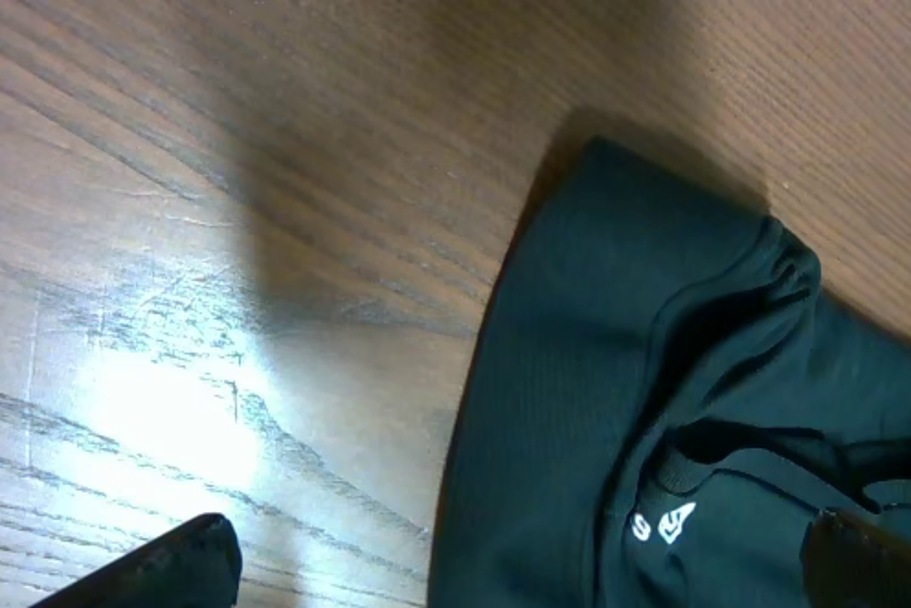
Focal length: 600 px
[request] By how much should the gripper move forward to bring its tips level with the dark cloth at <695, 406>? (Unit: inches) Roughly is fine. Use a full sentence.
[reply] In the gripper's forward direction, the gap from the tips to the dark cloth at <695, 406> measures 4 in.
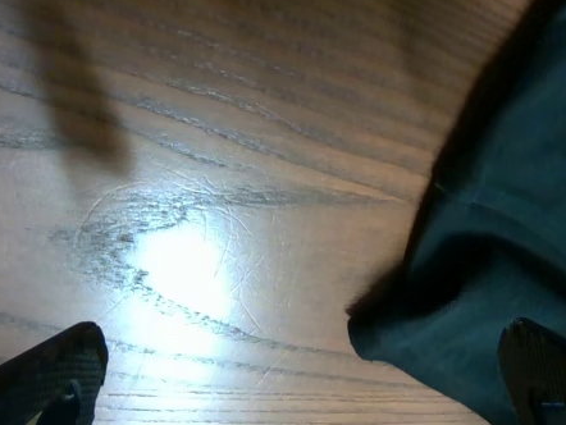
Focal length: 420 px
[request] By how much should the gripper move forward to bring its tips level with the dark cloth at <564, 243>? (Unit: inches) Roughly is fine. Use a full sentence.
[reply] In the gripper's forward direction, the gap from the tips to the dark cloth at <564, 243> measures 4 in.
